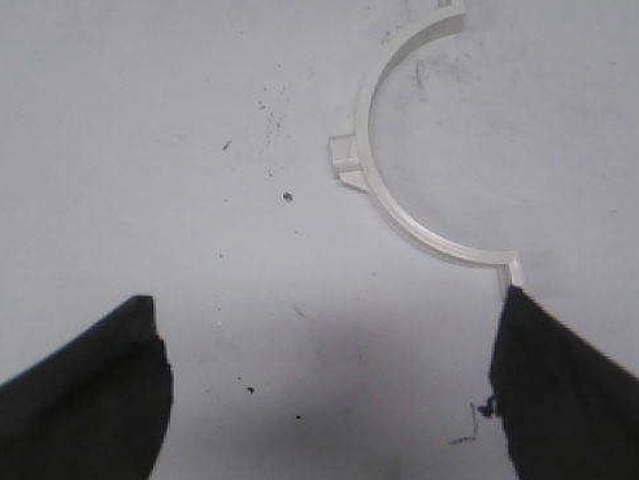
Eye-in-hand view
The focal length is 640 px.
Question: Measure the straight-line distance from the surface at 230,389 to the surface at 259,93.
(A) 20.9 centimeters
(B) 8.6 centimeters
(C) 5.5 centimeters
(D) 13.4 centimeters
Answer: (D)

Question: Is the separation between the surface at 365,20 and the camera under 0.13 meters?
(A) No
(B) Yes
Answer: (A)

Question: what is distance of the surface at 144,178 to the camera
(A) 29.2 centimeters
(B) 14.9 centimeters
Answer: (A)

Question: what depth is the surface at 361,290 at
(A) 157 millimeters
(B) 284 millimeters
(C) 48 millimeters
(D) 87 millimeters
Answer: (B)

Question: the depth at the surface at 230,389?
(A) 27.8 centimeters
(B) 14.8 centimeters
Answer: (A)

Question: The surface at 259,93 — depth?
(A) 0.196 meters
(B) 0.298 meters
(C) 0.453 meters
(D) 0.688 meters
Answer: (B)

